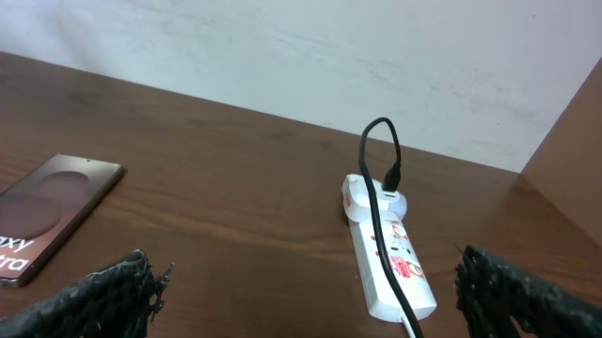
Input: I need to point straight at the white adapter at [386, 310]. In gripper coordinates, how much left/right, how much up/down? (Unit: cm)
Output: right: 7.7 cm, then down: 15.5 cm
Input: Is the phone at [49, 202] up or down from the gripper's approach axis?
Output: down
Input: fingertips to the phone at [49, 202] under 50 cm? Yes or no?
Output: yes
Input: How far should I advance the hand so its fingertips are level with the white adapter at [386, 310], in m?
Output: 0.120 m
